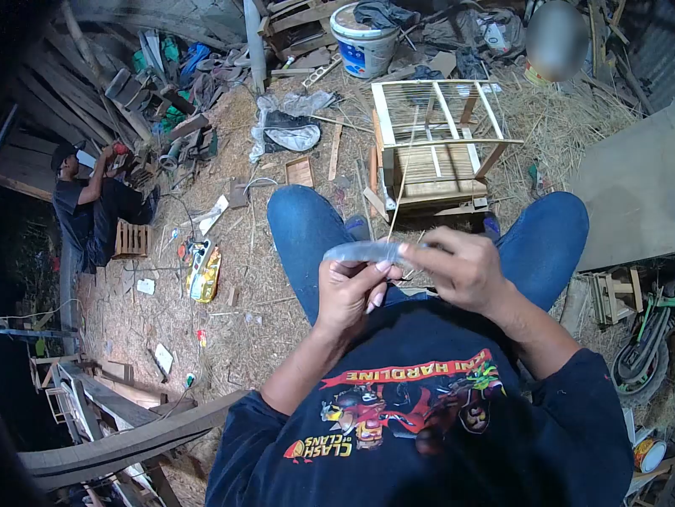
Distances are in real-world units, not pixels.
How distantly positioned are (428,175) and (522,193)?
0.498 metres

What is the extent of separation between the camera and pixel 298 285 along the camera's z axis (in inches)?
21.13

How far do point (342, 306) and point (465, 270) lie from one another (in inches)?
5.40

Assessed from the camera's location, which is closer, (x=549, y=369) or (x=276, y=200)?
(x=549, y=369)

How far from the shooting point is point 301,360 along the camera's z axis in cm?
33.5

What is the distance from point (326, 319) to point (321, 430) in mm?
131

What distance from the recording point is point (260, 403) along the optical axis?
345mm

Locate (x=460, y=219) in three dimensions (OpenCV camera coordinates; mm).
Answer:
(435, -126, 846)

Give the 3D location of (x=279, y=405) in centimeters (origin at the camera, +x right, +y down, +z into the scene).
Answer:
(-9.3, 22.4, 33.4)

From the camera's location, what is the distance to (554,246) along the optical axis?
362mm

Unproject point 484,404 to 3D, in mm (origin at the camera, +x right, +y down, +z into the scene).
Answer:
(140, 149, 193)

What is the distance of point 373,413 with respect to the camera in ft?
0.783

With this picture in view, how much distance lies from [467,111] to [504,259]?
20.93 inches

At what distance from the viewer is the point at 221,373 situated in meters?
1.055

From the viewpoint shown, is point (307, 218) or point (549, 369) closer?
point (549, 369)

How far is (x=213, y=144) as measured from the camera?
1.188 m

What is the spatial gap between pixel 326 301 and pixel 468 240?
6.97 inches

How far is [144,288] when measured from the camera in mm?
1353

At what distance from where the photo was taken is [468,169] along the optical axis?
0.699 meters

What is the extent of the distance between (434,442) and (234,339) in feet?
3.538
